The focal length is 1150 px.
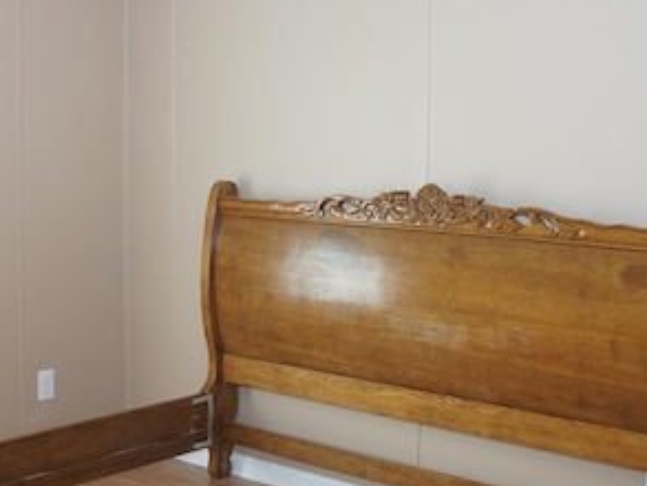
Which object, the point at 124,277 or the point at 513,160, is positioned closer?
the point at 513,160

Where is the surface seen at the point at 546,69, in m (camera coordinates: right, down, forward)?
(0.72, -0.56, 3.75)

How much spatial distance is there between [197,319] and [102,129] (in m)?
0.91

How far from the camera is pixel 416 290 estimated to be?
387 cm

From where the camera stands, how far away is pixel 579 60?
369cm

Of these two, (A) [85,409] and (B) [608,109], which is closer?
(B) [608,109]

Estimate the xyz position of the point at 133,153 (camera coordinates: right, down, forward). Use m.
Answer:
(-0.83, -0.39, 4.97)

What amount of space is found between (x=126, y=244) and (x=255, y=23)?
1164 mm

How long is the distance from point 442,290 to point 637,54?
95 centimetres

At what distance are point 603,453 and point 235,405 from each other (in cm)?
160

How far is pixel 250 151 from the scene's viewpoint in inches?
180

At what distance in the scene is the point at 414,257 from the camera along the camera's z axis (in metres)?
3.89

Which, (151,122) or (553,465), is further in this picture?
(151,122)

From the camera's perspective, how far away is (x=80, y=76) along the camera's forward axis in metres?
4.79

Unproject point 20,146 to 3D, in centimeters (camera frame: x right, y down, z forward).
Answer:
(-122, -39, 460)

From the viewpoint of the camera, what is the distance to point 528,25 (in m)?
3.78

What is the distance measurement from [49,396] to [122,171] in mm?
1021

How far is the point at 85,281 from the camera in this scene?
16.0 ft

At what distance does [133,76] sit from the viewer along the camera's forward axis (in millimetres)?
4949

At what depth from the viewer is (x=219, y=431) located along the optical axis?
4.50 metres

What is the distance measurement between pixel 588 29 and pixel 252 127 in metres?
1.44
